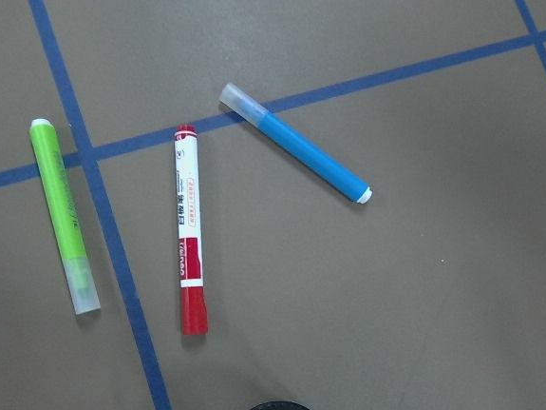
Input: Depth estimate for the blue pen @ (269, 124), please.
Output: 32.4 centimeters
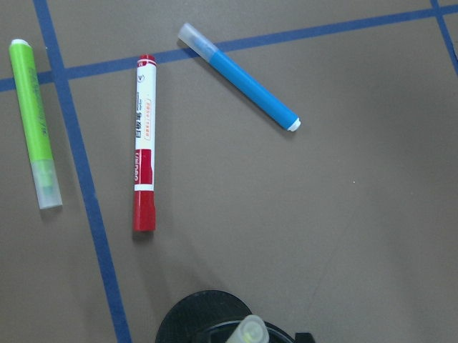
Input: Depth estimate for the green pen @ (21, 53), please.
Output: 25.4 centimeters
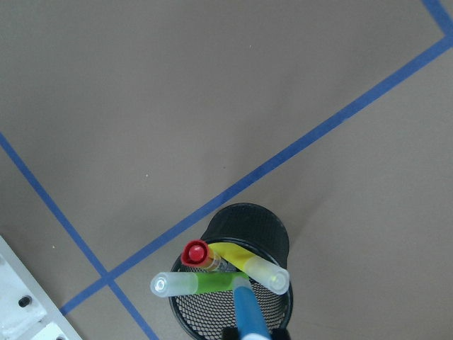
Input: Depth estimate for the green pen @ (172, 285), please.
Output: 17.9 centimeters
